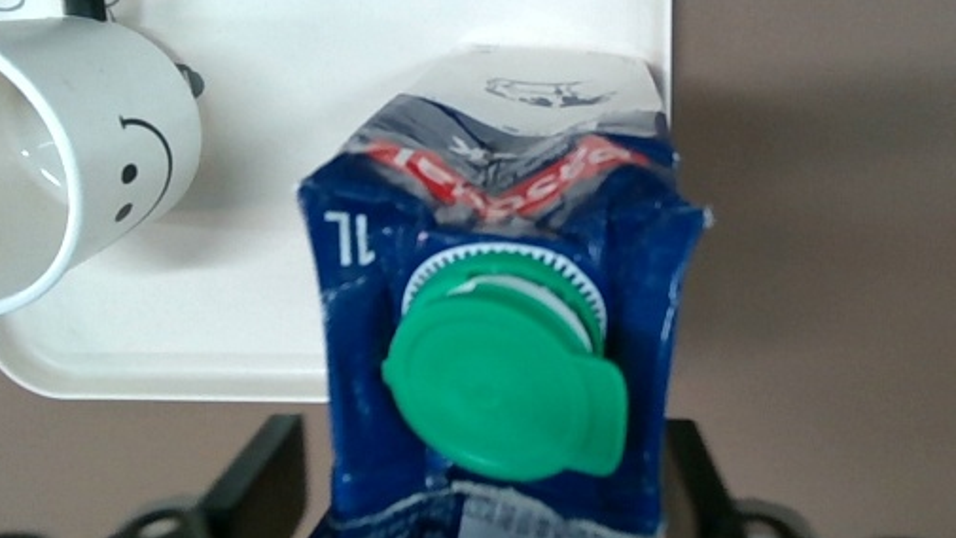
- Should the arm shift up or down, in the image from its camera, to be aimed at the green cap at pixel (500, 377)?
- up
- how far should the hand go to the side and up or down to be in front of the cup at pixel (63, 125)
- 13.6 centimetres to the left; 6.9 centimetres up
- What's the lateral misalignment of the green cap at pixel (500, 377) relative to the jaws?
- 0.5 centimetres to the right
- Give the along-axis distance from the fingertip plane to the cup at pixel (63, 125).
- around 7.2 centimetres
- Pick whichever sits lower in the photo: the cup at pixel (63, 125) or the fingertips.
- the fingertips
